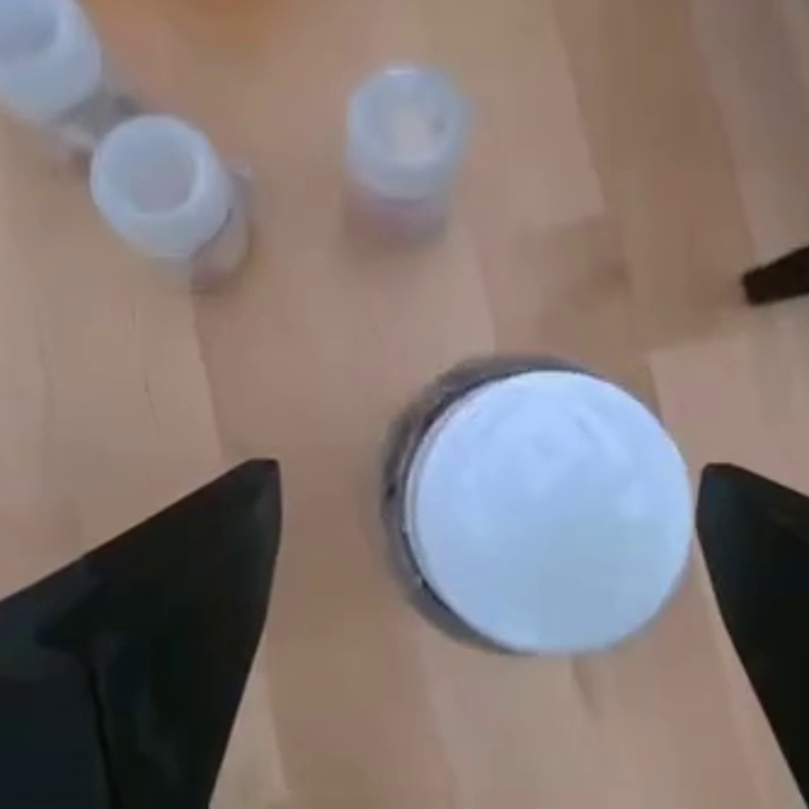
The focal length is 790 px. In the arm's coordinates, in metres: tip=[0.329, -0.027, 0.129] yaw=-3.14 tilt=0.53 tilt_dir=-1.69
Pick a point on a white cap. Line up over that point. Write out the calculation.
White cap: at (548, 507)
Spot straight below the gripper: (473, 508)
Error right in the image ≈ 0.013 m
Error up in the image ≈ 0.000 m
Image right, in the arm's axes = (cos(yaw), sin(yaw)) = (cos(-3.14), sin(-3.14)) = (-1.000, -0.002)
Image up, in the arm's axes = (-sin(yaw), cos(yaw)) = (0.002, -1.000)
Move = error right × image right + error up × image up = 0.013 × (-1.000, -0.002) + 0.000 × (0.002, -1.000) = (-0.013, 0.000) m
Target = tip + move = (0.329, -0.027) + (-0.013, 0.000) = (0.316, -0.027) m
Length of the move = √((-0.013)² + 0.000²) = 0.013 m
Lined up to begin with (within 0.02 m)? 0.013 < 0.02, so yes
